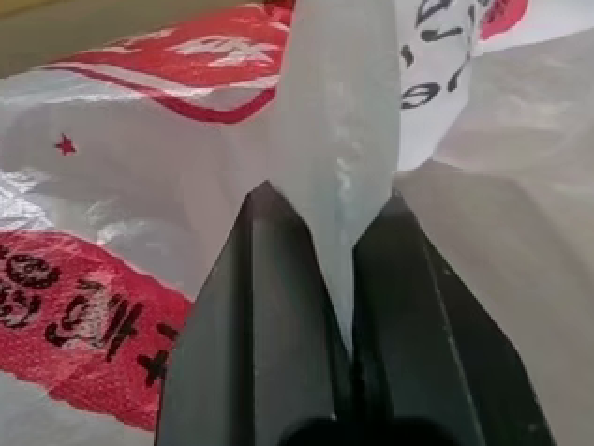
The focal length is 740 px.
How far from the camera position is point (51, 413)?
119 millimetres

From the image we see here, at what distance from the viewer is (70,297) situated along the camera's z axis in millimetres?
128

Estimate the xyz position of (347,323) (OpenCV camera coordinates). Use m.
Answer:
(0.005, 0.009, 0.069)

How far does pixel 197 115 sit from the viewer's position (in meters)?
0.14

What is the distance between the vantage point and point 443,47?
11.1 cm

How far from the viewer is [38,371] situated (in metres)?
0.12

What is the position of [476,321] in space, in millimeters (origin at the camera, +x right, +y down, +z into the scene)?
(16, 9, 70)

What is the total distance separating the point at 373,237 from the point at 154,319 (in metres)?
0.06

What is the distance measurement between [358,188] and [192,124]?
69 mm

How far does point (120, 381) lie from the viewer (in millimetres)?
120

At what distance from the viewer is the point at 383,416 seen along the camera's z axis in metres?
0.06

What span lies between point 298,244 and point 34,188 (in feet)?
0.28

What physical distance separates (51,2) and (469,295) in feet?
0.74

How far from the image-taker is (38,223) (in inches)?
5.29

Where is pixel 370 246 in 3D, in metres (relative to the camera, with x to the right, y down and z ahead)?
(0.007, 0.002, 0.072)

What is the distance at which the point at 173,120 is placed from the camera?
13.7cm
